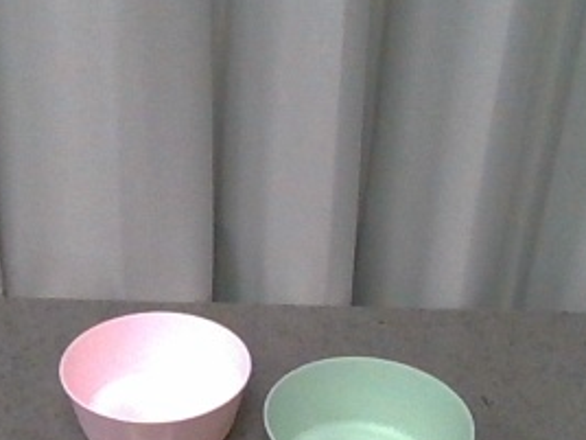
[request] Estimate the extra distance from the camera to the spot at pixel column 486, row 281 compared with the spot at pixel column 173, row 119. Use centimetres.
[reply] 10.2 centimetres
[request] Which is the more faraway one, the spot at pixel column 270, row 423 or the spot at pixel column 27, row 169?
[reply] the spot at pixel column 27, row 169
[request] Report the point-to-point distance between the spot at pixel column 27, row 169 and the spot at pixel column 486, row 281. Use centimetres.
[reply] 37.9 centimetres
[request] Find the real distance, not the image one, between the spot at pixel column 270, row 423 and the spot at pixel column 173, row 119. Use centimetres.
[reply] 24.0 centimetres
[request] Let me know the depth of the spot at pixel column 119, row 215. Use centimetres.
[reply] 66.5 centimetres
